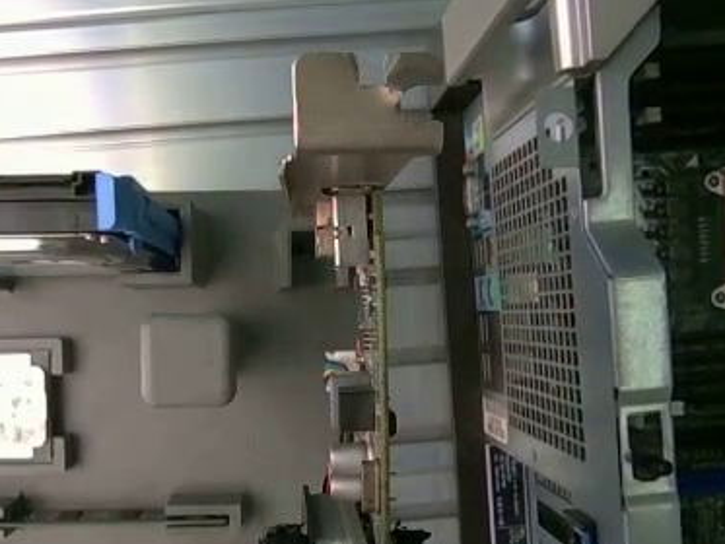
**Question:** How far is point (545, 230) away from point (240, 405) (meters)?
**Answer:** 0.177 m

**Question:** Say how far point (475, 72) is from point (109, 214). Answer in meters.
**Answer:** 0.174 m

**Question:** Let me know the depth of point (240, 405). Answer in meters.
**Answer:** 0.371 m

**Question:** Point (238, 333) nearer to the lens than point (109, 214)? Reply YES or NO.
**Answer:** NO

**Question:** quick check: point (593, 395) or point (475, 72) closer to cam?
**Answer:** Point (593, 395)

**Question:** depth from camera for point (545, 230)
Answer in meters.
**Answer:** 0.273 m

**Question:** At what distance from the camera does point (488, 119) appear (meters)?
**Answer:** 0.338 m

